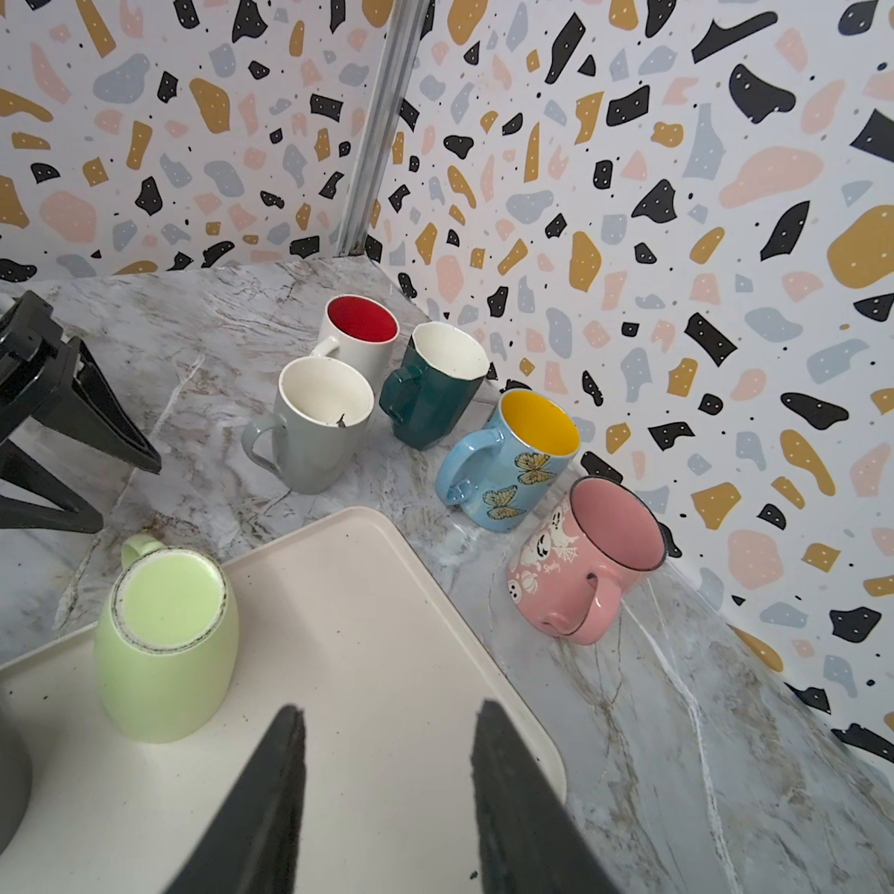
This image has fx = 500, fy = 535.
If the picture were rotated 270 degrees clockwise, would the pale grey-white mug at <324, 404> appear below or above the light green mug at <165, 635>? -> above
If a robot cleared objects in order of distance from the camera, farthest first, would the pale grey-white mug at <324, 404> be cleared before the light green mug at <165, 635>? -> yes
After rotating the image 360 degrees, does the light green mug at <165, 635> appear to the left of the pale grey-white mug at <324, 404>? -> yes
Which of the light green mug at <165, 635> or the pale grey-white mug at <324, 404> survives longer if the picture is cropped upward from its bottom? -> the pale grey-white mug
